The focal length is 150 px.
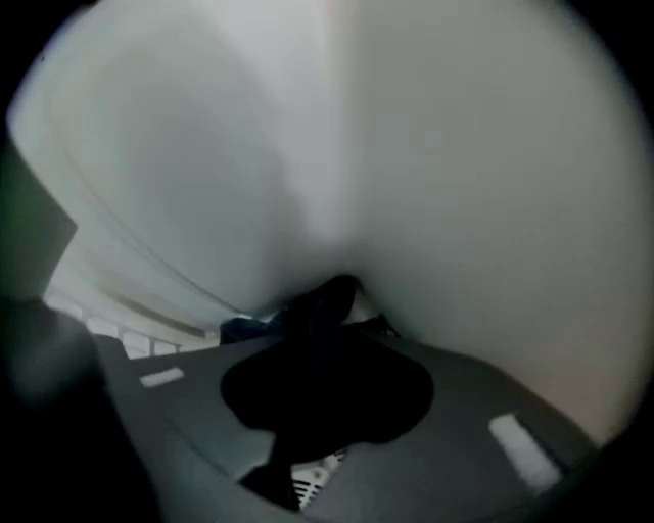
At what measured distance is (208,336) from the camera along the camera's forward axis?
0.345 feet

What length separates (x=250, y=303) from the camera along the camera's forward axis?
0.100 metres

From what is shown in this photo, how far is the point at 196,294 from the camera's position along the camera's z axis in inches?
2.94

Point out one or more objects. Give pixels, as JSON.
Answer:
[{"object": "white inner wall", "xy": [438, 184]}, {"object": "wire shelf", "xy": [107, 330]}, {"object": "dark cloth", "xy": [330, 295]}]
